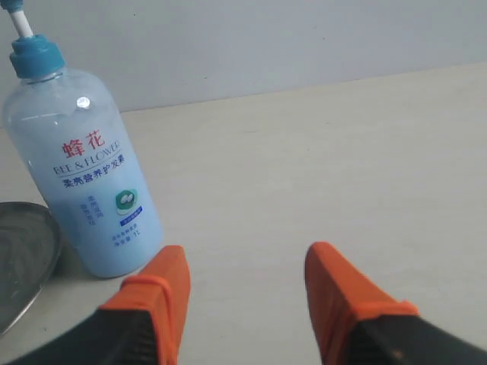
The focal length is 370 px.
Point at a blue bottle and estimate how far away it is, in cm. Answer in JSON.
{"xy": [84, 175], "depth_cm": 29.9}
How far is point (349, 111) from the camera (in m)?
0.588
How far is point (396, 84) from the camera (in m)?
0.639
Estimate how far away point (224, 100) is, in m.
0.693
